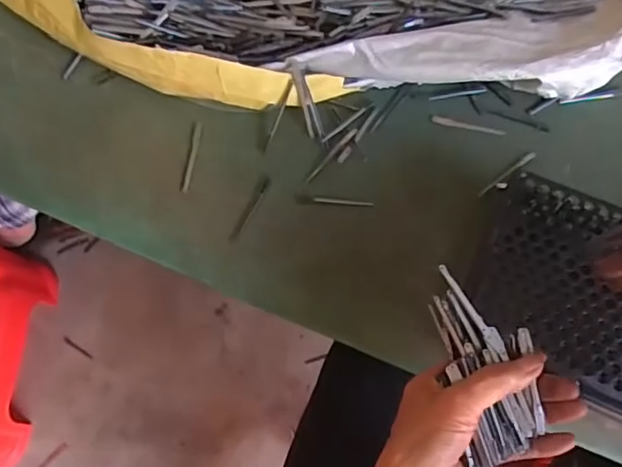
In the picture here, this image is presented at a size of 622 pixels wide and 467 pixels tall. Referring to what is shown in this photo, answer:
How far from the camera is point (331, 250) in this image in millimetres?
480

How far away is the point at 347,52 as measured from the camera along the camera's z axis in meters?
0.495

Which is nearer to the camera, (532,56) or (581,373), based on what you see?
(581,373)

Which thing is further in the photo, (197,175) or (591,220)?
(197,175)

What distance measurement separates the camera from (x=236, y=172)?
1.668 ft

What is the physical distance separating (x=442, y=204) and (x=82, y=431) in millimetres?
852

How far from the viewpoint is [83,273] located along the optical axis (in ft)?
3.630

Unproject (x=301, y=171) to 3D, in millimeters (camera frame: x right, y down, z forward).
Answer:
(-7, -54, 503)

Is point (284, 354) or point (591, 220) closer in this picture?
point (591, 220)

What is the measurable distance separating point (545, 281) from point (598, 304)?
1.58 inches

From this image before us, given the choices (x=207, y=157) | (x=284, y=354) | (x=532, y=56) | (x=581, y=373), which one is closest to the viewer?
(x=581, y=373)

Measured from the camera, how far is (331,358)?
21.93 inches

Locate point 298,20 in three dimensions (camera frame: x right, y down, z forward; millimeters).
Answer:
(-10, -194, 530)

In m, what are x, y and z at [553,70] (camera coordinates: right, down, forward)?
(0.204, -0.136, 0.460)

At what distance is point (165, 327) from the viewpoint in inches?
42.26

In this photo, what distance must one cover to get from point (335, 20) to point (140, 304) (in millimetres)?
745

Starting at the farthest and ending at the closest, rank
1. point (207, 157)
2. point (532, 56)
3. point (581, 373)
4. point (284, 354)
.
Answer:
point (284, 354) > point (207, 157) > point (532, 56) > point (581, 373)

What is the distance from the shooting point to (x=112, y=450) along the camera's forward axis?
3.298ft

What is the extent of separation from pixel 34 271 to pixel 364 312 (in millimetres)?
899

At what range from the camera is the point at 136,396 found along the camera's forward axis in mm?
1037

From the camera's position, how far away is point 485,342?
0.337 m

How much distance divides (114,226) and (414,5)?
350mm

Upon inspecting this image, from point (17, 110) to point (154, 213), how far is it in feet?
0.578
